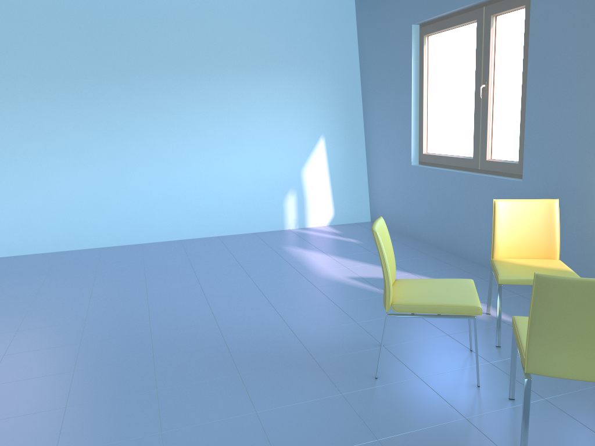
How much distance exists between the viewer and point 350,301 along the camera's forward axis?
341 cm

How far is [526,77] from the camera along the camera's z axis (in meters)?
3.46

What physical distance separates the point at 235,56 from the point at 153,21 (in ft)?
2.83

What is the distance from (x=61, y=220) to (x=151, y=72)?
1713mm

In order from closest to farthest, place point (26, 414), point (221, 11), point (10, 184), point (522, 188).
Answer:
point (26, 414), point (522, 188), point (10, 184), point (221, 11)

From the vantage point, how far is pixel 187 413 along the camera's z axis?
2.18 metres

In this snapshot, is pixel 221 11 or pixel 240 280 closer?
pixel 240 280

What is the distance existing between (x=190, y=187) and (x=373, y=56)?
2.36m

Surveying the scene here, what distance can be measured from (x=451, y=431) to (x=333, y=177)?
398cm

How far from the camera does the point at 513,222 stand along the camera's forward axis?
9.56ft

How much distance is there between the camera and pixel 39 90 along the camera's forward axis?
15.8 ft

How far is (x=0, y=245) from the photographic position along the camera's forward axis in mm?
4960

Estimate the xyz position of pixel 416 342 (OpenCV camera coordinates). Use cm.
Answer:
(64, 64, 276)

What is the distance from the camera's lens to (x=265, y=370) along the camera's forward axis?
8.26ft

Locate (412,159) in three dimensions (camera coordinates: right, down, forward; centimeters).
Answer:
(109, -60, 489)

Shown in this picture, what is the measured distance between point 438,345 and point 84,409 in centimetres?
174

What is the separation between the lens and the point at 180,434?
2.04 m

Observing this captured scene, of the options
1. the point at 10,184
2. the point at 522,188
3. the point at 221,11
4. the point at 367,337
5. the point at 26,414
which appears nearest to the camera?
the point at 26,414

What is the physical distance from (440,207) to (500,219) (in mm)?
1597

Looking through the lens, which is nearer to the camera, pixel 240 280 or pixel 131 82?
pixel 240 280

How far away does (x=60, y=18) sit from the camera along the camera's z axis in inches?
191

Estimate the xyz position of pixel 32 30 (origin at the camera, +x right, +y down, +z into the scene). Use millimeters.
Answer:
(-2456, -1787, 4781)

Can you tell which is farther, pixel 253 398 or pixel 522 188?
pixel 522 188
